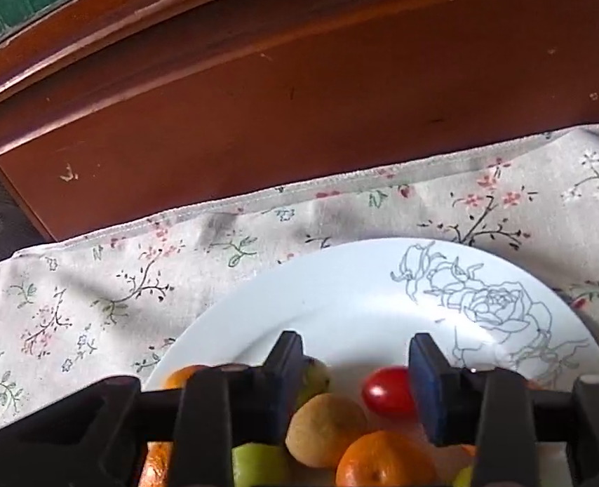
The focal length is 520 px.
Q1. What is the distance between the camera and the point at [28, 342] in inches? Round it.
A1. 13 in.

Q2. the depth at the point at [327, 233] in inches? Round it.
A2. 11 in.

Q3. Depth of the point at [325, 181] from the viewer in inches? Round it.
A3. 12 in.

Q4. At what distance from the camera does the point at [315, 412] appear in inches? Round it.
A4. 7 in.

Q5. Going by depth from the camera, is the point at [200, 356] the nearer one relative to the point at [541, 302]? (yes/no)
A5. No.

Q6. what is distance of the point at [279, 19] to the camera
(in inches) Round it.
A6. 9 in.

